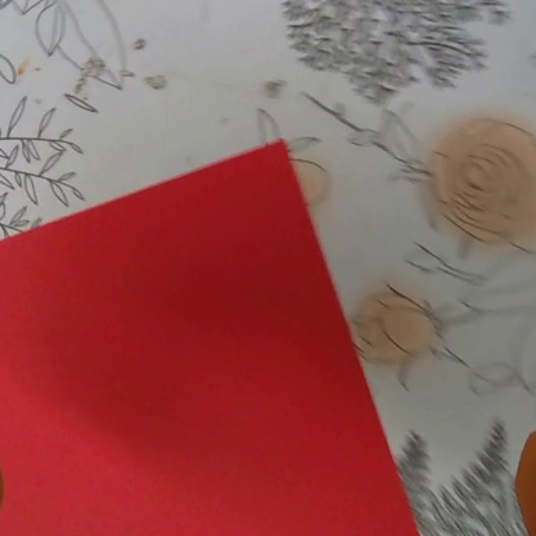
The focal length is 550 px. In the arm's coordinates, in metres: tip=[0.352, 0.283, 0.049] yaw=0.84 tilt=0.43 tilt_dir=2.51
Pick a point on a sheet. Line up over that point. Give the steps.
Sheet: at (130, 400)
Going straight down, the gripper lands at: (265, 405)
Error right in the image: about -0.030 m
Error up in the image: about 0.001 m
Image right, in the arm's axes = (cos(yaw), sin(yaw)) = (cos(0.84), sin(0.84)) = (0.667, 0.745)
Image up, in the arm's axes = (-sin(yaw), cos(yaw)) = (-0.745, 0.667)
Move = error right * image right + error up * image up = -0.030 * (0.667, 0.745) + 0.001 * (-0.745, 0.667) = (-0.021, -0.022) m
New position = tip + move = (0.352, 0.283) + (-0.021, -0.022) = (0.331, 0.261) m
Length of the move = sqrt((-0.021)^2 + (-0.022)^2) = 0.030 m
Lined up to begin with (within 0.02 m)? 0.030 >= 0.02, so no
